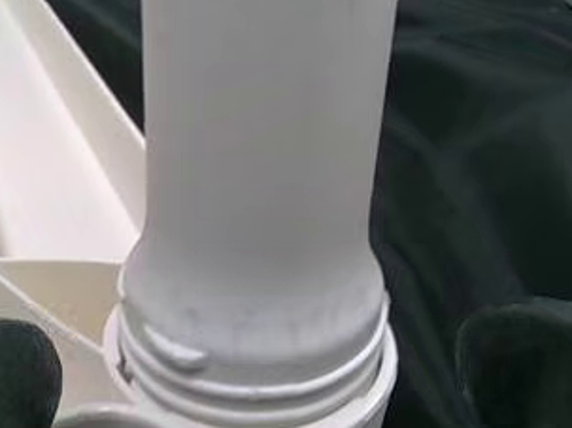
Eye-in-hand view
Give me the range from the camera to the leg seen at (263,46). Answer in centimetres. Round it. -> Estimated at 10 cm.
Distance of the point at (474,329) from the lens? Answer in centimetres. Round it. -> The depth is 10 cm.
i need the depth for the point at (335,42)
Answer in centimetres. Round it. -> Maybe 10 cm.
